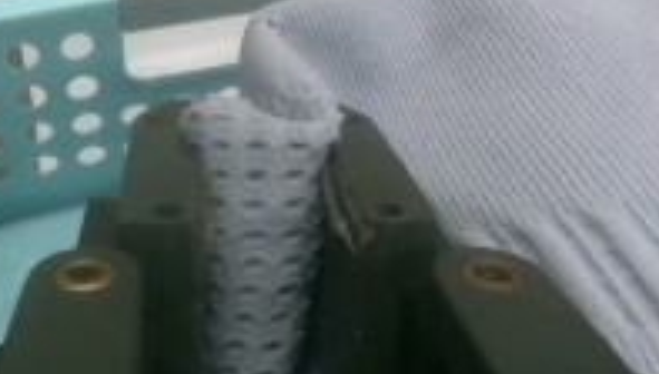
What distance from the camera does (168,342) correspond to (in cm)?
7.9

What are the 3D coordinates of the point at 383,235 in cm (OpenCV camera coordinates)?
(0.5, 0.5, 8.0)

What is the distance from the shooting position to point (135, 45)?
0.704 ft

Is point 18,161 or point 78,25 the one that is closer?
point 78,25

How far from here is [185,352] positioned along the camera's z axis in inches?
3.15

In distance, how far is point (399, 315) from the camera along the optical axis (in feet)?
0.273

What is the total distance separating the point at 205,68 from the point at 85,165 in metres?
0.051

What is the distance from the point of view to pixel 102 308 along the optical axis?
0.064m

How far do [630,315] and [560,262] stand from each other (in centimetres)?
1.1

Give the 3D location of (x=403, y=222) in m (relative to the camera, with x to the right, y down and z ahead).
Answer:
(0.007, 0.004, 0.081)

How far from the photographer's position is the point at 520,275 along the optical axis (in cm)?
7.8

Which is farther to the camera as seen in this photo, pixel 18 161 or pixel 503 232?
pixel 18 161

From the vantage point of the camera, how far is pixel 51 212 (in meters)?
0.233

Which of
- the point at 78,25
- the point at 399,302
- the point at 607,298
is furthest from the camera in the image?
the point at 78,25

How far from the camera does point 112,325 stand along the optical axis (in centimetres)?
6.3

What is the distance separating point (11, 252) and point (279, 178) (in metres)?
0.164

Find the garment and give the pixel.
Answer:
(640, 131)

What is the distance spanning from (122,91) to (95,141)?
0.071 feet
